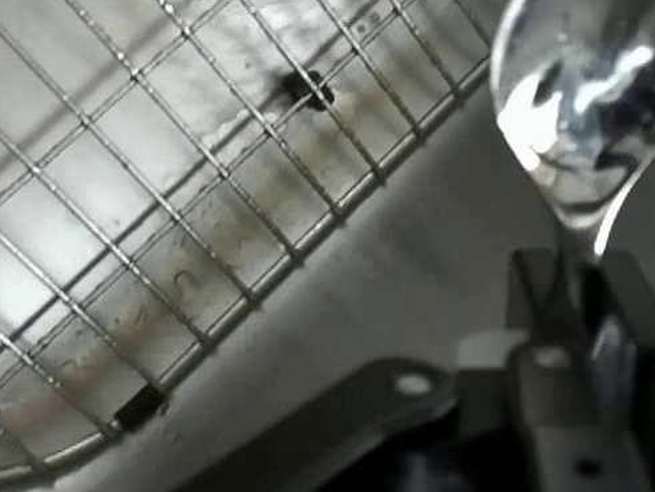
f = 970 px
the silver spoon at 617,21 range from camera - 0.164 m
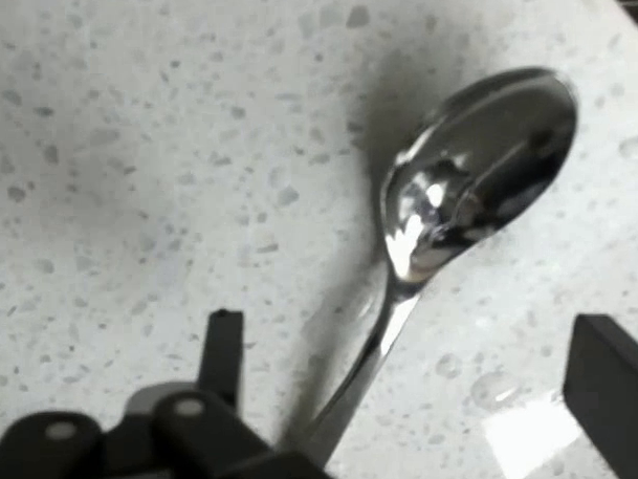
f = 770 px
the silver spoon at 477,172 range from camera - 0.154 m
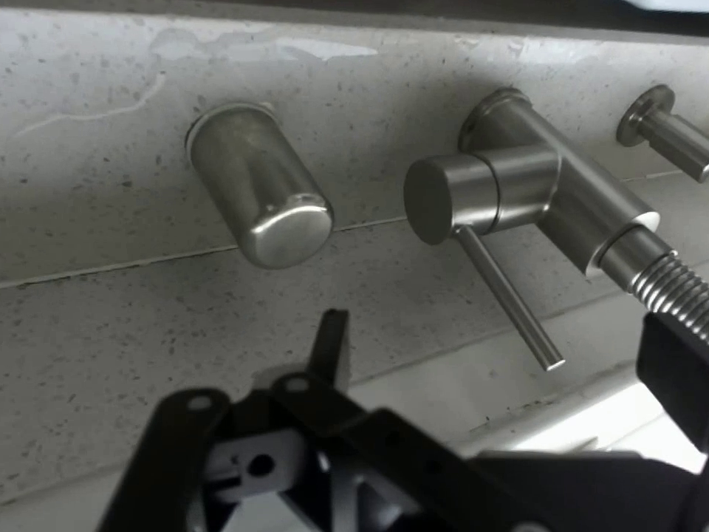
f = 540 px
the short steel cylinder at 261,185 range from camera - 0.219 m
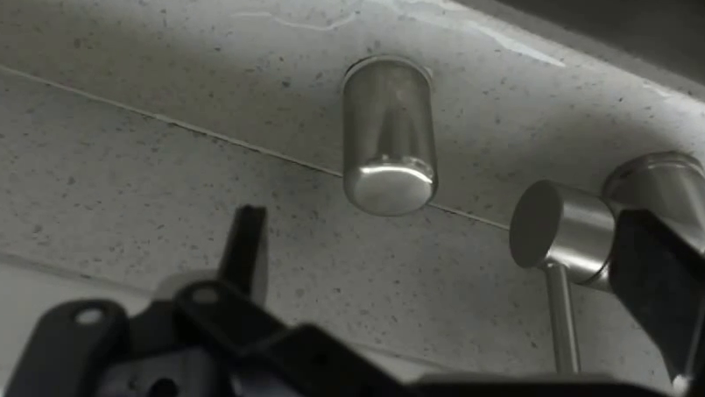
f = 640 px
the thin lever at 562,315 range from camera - 0.292 m
